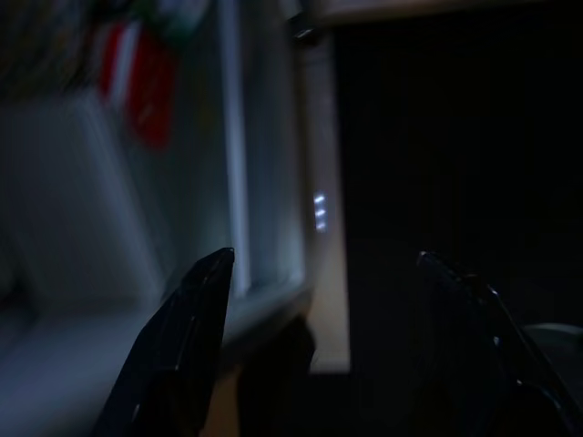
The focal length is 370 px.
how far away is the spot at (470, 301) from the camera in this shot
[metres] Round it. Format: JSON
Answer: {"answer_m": 0.08}
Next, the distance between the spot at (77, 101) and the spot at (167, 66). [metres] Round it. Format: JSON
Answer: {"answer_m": 0.13}
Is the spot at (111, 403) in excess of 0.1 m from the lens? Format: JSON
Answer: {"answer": false}
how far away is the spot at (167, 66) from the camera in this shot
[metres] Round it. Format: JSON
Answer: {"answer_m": 0.41}
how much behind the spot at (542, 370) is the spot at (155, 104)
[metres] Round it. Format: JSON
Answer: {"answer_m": 0.32}
